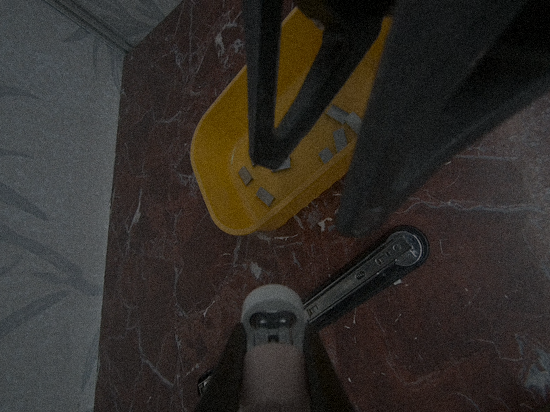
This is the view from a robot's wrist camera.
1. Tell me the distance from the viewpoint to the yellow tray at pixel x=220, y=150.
I'd estimate 32.4 centimetres.
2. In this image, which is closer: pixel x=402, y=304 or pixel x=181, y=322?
Pixel x=402, y=304, it seems.
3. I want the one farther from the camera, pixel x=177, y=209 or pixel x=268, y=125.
I think pixel x=177, y=209.
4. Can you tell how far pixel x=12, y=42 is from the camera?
About 46.7 centimetres.
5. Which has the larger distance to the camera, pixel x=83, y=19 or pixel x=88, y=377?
Pixel x=83, y=19 is more distant.
